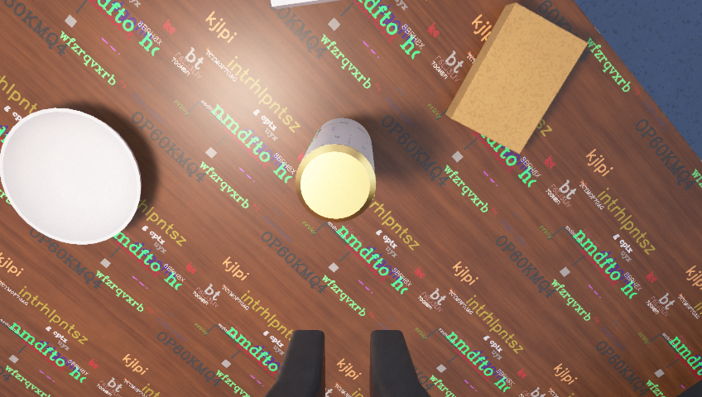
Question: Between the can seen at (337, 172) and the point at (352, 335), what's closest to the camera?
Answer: Of the two, the can seen at (337, 172) and the point at (352, 335), the one nearest the camera is the can seen at (337, 172).

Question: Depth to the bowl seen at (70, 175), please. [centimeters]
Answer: The bowl seen at (70, 175) is at a depth of 45.8 cm.

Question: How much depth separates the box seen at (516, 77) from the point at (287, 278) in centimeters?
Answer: The extra depth of the point at (287, 278) over the box seen at (516, 77) is 8.9 cm.

